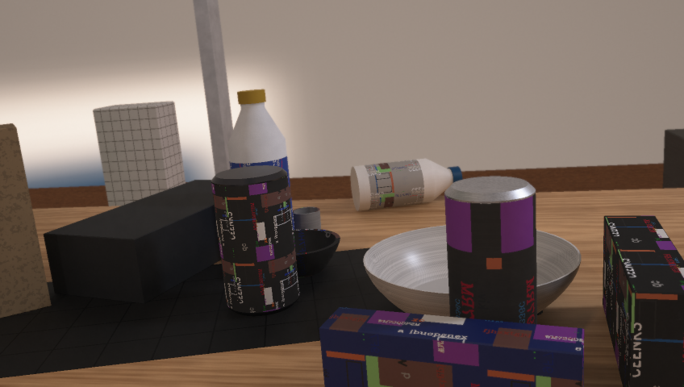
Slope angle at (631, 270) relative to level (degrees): 0
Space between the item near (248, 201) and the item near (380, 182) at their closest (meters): 0.26
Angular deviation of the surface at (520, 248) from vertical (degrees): 0
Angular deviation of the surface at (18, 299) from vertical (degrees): 0
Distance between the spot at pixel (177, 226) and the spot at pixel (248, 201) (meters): 0.15
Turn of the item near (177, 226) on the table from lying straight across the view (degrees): 66
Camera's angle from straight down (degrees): 77
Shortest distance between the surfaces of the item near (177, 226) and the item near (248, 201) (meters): 0.08
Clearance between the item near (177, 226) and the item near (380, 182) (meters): 0.12
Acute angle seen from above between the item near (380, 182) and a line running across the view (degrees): 10
